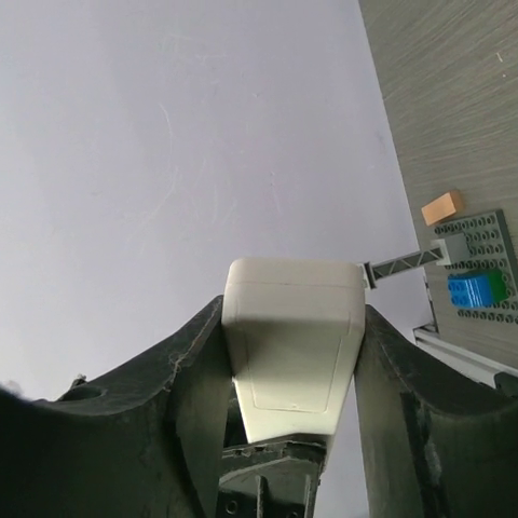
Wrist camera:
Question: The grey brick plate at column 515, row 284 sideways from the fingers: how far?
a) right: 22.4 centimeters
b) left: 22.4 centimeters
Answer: a)

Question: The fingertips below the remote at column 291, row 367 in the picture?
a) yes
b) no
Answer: b)

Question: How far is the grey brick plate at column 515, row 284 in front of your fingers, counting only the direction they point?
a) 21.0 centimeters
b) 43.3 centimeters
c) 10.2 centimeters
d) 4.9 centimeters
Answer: a)

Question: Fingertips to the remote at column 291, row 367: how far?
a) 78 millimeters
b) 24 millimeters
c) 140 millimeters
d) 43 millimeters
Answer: b)

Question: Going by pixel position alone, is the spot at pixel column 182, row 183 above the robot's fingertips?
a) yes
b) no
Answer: a)

